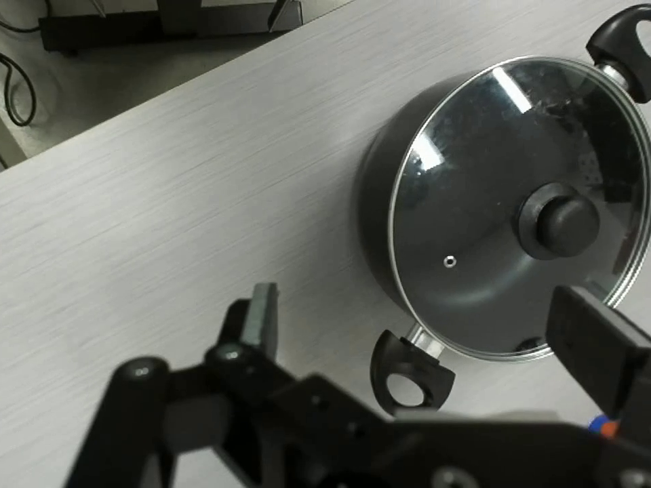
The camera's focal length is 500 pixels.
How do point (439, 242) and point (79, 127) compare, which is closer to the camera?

point (439, 242)

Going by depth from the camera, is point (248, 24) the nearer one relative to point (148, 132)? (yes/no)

no

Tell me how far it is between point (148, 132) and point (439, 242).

approx. 273 millimeters

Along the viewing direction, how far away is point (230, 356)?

approx. 111 millimeters

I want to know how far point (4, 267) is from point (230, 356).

approx. 419 millimeters

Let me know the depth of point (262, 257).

approx. 496 millimeters

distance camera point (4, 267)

approx. 437 millimeters

